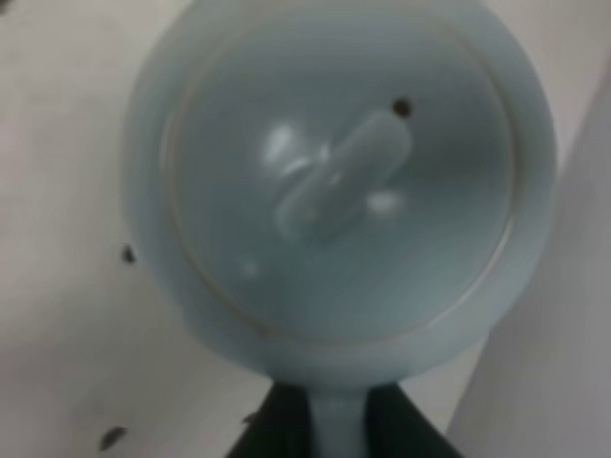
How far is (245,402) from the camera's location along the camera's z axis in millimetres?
284

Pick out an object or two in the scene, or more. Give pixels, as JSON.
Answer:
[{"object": "blue porcelain teapot", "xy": [344, 180]}]

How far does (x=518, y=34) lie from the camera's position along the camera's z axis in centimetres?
31.6

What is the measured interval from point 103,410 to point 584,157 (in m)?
0.353

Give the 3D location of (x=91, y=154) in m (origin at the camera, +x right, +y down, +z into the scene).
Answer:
(-0.071, -0.025, 0.193)

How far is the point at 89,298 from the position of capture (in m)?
0.211

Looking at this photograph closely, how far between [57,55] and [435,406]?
0.353 metres

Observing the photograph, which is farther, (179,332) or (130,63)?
(179,332)

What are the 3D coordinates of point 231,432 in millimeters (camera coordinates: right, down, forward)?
(-37, 98, 285)

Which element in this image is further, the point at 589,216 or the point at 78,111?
the point at 589,216

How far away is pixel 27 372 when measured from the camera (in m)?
0.206

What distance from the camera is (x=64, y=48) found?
6.95 inches

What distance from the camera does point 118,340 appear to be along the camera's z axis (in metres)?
0.225

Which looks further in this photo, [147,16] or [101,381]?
[101,381]

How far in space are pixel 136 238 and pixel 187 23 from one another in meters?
0.076

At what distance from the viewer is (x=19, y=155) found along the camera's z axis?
0.179 m

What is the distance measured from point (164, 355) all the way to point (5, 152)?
10.4 centimetres

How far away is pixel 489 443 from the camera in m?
0.454
